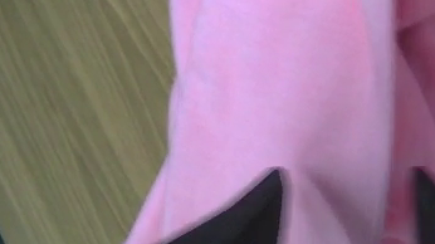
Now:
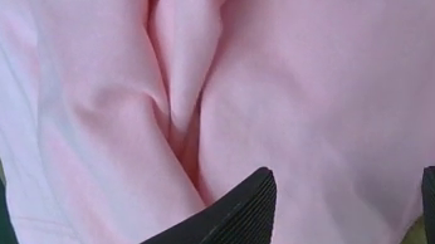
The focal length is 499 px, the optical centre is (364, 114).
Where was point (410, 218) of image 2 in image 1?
out of view
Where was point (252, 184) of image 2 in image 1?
on the gripper
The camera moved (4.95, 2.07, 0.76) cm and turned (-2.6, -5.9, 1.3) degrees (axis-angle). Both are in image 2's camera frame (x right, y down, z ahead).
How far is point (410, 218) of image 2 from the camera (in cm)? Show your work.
Same point in image 1: out of view, so can't triangulate
Depth by eye ≈ 16.1 cm
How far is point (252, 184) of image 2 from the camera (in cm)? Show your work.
Same point in image 1: it moves with the camera, so can't triangulate
Depth by eye ≈ 13.0 cm
